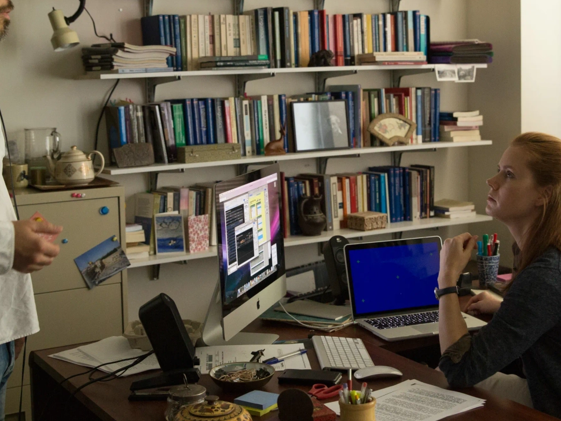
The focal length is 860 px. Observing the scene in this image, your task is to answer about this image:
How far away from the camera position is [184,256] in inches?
144

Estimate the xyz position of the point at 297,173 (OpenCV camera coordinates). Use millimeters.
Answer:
(83, -182, 4203)

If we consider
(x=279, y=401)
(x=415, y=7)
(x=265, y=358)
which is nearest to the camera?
(x=279, y=401)

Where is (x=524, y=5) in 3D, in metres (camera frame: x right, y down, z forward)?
(1.26, -1.06, 4.32)

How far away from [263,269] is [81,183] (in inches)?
44.7

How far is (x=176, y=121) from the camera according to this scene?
12.2 ft

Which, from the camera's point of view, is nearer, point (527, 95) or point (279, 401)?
point (279, 401)

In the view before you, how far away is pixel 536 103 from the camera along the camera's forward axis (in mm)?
4419

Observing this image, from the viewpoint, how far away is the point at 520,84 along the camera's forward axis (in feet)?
14.3

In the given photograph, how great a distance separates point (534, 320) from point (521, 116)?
8.31 feet

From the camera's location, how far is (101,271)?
2.79 m

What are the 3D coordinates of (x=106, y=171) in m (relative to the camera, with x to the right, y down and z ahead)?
(-0.72, -0.16, 3.59)

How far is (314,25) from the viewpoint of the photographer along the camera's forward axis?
4.03 meters

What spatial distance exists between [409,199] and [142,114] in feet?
4.87

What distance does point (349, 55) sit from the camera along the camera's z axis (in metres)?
4.18

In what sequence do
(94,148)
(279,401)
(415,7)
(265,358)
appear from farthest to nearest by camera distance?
(415,7), (94,148), (265,358), (279,401)

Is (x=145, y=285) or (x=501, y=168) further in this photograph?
(x=145, y=285)

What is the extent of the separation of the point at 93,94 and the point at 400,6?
5.71 feet

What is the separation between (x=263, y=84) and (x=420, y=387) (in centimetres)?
229

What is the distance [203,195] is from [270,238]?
1.30 metres

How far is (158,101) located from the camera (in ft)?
12.5

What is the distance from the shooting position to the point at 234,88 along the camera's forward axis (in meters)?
3.99

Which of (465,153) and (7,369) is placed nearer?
(7,369)
